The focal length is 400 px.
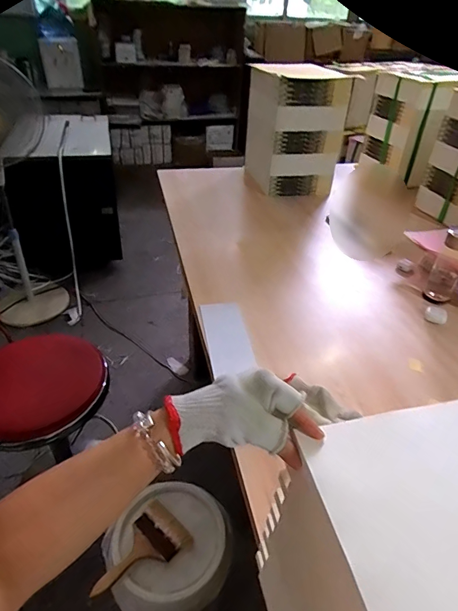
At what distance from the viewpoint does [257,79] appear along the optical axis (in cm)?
151.4

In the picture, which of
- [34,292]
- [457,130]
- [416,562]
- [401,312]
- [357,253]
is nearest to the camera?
[416,562]

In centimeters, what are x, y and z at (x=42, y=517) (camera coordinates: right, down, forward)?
(-14.7, 16.7, 31.6)

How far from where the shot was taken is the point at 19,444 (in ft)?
3.27

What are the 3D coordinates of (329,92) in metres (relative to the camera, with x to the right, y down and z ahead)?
(0.356, -0.751, 1.418)

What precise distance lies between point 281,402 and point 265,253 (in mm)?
1318

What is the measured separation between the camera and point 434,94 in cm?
153.8

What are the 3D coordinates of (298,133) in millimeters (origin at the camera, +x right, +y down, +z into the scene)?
(256, -636, 1490)

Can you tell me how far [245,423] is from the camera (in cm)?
36.1

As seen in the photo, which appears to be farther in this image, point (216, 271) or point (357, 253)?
point (357, 253)

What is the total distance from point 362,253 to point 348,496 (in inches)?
66.49

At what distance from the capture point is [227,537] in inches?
35.46

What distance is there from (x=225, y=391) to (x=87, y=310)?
81.22 inches

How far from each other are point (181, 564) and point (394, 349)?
0.66 m

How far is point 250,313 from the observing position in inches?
39.20

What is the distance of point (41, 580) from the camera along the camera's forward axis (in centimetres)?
32.8

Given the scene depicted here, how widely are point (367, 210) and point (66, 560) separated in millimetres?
1787

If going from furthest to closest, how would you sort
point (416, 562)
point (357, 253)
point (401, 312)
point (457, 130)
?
point (357, 253)
point (457, 130)
point (401, 312)
point (416, 562)

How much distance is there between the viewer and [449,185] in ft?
4.64

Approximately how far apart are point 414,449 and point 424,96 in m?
1.61

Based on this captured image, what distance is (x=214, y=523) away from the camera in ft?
2.98

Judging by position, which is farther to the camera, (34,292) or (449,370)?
(34,292)
